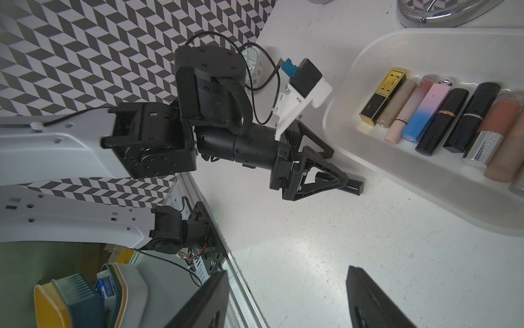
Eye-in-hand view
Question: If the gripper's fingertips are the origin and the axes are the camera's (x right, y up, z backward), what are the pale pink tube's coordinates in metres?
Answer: 0.160, 0.096, -0.160

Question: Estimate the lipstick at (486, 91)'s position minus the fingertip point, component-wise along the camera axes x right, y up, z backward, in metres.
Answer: 0.237, 0.137, -0.111

